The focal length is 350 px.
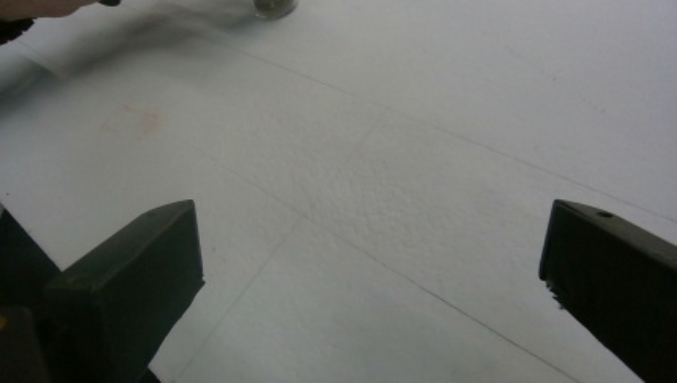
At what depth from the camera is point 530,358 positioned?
0.497ft

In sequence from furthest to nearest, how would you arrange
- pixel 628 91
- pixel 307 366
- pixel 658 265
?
pixel 628 91, pixel 307 366, pixel 658 265

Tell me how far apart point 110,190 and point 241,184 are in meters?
0.096

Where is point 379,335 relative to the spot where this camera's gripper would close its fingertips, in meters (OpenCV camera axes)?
(0.011, 0.063, 0.053)

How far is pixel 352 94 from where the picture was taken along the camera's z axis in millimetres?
246

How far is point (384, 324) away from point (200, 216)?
0.128m

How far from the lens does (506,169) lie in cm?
19.8

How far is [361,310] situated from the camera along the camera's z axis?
6.79 inches

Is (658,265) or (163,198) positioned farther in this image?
(163,198)

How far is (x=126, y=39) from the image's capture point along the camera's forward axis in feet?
1.079

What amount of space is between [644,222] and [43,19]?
54.8 cm

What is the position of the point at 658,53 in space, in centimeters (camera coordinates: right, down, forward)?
(20.6, -8.9, 22.2)

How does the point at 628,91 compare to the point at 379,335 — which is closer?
the point at 379,335

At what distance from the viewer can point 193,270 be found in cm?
8.5

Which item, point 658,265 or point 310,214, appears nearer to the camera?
point 658,265

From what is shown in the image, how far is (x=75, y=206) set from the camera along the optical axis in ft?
0.772

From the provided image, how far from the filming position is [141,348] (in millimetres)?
66

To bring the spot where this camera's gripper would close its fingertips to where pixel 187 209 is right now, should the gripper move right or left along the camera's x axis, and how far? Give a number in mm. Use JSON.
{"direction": "left", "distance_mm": 45}

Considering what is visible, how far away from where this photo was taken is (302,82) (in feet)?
0.854

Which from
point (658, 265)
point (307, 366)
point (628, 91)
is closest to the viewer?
point (658, 265)

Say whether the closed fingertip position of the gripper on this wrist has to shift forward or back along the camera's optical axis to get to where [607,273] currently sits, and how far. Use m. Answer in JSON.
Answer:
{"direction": "back", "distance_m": 0.039}

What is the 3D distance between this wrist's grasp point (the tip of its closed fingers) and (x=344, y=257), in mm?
81

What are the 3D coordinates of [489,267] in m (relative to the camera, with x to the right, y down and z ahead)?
(0.076, 0.038, 0.173)

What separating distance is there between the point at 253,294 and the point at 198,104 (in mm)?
159

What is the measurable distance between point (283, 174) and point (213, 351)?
107mm

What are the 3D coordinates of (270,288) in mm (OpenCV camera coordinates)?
(-36, 52, 186)

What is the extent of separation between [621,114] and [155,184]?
0.971 feet
